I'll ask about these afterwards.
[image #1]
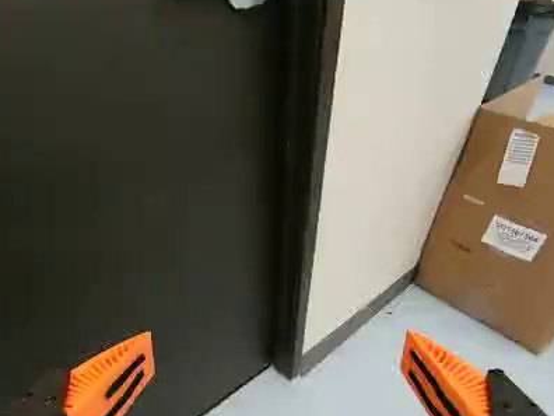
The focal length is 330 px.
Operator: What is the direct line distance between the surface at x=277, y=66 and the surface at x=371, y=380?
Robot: It's about 34.3 in.
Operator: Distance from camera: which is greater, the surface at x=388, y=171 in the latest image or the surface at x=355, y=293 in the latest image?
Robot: The farther one is the surface at x=355, y=293 in the latest image.
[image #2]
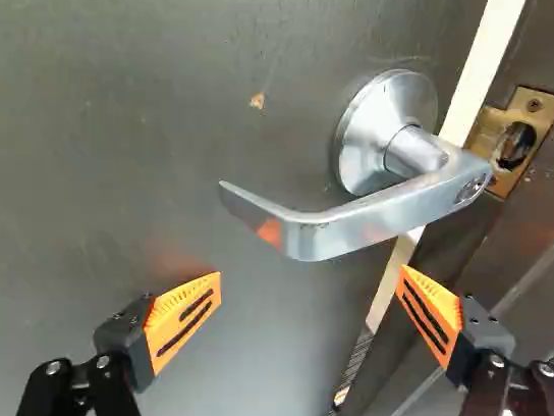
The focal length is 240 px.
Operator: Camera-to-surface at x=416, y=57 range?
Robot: Its depth is about 6.7 in.
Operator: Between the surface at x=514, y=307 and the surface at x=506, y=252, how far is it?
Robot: Roughly 1.7 in.
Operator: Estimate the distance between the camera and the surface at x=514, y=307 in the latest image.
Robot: Maybe 6.0 in.
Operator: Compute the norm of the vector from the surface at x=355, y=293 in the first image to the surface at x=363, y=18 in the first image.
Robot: About 27.7 in, straight-line.
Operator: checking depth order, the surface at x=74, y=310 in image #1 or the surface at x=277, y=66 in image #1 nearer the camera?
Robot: Pretty sure it's the surface at x=74, y=310 in image #1.
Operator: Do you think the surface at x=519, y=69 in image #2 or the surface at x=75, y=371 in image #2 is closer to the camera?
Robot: The surface at x=75, y=371 in image #2 is in front.
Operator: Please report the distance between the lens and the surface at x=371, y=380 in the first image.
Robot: It's roughly 36.9 in from the lens.
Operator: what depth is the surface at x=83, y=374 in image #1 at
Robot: 5.0 in, roughly.
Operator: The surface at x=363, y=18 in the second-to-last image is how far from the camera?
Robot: Roughly 22.4 in from the viewpoint.
